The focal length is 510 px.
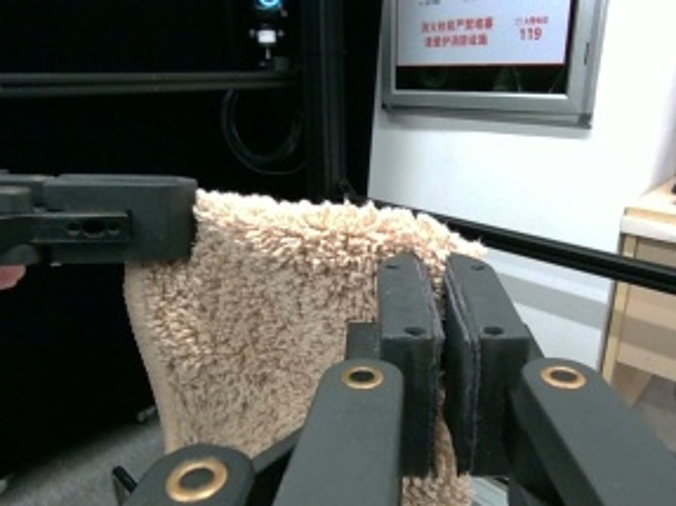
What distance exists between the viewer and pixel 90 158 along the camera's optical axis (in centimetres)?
114.8

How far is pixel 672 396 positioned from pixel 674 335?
0.611 meters

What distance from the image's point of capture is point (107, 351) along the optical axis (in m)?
1.454

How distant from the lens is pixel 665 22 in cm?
104.9

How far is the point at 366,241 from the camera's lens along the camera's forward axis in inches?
5.45

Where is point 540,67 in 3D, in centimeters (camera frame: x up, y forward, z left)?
(43.8, 117.1, -47.8)

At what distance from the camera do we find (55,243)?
151mm

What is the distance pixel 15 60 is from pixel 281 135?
2.025ft

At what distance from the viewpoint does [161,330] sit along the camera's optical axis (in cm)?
17.0

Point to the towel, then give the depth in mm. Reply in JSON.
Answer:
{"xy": [264, 323], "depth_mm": 165}

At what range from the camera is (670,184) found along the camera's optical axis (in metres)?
1.277

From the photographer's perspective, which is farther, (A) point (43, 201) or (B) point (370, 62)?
(B) point (370, 62)

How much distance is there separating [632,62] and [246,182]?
97.8 centimetres

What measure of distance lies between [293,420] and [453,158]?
1345 mm

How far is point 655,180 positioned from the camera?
125.5 cm

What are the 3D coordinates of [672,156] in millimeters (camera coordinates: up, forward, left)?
(267, 1329, -921)

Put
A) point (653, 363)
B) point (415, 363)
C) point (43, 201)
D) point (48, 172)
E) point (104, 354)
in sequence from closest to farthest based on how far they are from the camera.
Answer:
point (415, 363) → point (43, 201) → point (48, 172) → point (653, 363) → point (104, 354)

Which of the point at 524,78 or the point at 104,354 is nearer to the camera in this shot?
the point at 524,78
